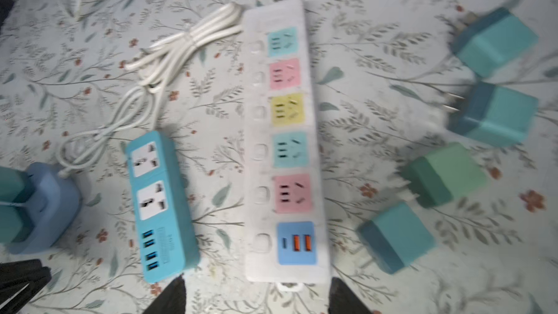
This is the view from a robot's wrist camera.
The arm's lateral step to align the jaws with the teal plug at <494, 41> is 22.1 cm to the right.
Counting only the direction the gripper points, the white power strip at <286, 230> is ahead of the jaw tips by 8.6 cm.
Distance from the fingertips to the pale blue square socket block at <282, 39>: 24.8 cm.
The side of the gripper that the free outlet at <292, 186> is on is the right.
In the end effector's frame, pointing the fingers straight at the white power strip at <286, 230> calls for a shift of 2.8 cm to the right and 4.6 cm down.
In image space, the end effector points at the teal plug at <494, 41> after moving up.
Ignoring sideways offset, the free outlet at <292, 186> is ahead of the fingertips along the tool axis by 11.1 cm.
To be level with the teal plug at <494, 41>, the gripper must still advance 15.9 cm.
